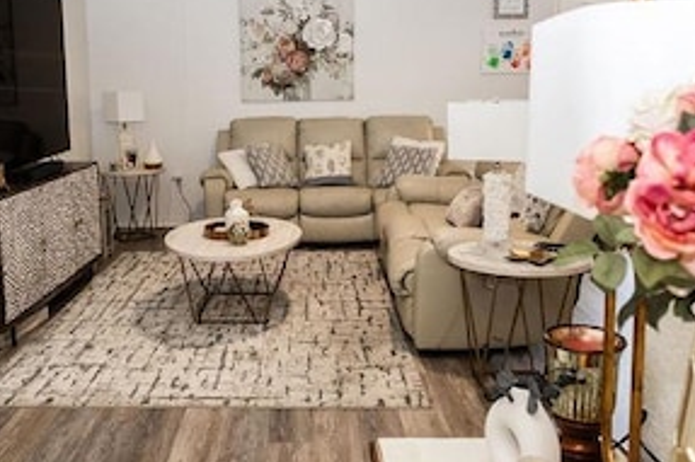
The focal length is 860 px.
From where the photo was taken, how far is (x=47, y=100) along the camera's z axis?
5.17 m

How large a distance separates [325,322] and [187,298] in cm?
98

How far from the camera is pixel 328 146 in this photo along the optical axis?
704cm

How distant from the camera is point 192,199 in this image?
758 cm

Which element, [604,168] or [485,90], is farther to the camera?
[485,90]

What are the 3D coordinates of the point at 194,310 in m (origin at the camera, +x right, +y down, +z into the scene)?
(-0.87, 0.46, 4.81)

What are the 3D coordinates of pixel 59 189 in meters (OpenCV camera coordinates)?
(-1.68, -0.24, 4.88)

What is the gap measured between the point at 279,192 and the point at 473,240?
9.16 feet

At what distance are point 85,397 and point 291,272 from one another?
2.40 m

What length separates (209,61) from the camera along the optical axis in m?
7.43

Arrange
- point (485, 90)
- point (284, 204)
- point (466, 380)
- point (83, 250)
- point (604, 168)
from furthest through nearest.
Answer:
point (485, 90), point (284, 204), point (83, 250), point (466, 380), point (604, 168)

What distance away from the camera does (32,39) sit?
4.93 m

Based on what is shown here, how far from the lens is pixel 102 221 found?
20.4 ft

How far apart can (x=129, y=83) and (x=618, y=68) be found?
6.96m

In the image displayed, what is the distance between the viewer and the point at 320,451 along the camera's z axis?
312 centimetres

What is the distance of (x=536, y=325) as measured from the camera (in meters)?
4.00

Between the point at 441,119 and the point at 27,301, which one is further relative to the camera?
the point at 441,119

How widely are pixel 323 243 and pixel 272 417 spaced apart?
10.7 feet

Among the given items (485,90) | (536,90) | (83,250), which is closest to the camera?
(536,90)

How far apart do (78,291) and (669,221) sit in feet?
16.6

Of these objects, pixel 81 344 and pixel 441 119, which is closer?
pixel 81 344

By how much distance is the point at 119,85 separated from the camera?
744 centimetres

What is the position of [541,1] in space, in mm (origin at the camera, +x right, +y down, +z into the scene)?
(1648, -1974, 7542)
